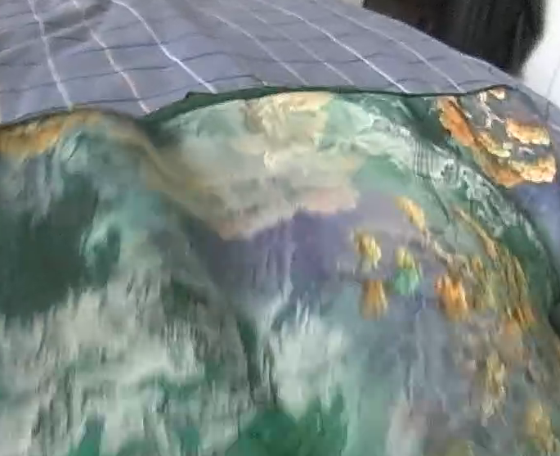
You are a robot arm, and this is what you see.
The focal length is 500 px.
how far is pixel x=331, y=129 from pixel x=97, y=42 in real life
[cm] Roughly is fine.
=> 27 cm
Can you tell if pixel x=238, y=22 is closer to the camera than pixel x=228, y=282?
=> No
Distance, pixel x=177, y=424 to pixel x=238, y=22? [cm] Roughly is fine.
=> 48 cm
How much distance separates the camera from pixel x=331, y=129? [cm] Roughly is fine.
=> 24 cm
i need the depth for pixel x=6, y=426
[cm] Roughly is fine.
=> 10 cm
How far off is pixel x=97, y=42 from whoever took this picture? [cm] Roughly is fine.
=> 41 cm
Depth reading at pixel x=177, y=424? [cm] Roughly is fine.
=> 12 cm
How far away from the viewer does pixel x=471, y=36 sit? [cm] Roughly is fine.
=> 167 cm
